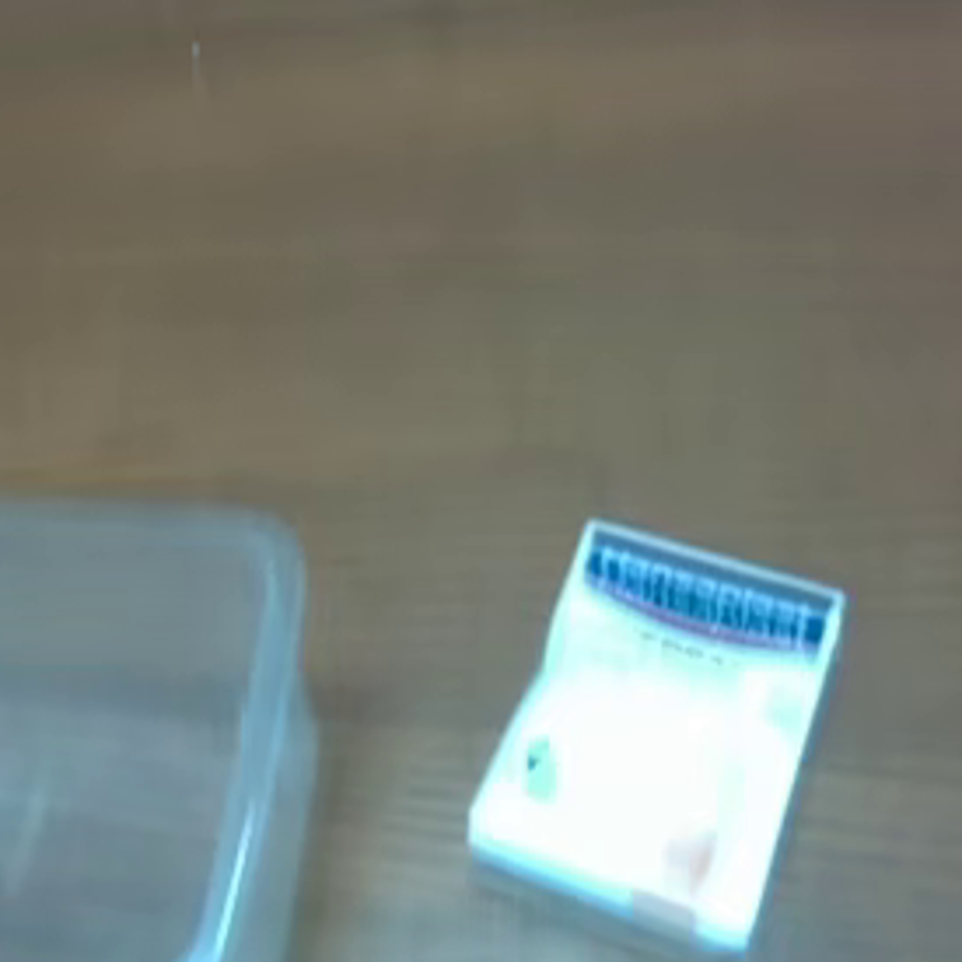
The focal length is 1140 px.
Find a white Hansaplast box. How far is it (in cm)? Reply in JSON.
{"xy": [627, 809], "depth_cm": 31.1}
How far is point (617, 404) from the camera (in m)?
0.424
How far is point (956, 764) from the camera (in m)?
0.340
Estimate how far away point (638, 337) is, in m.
0.437
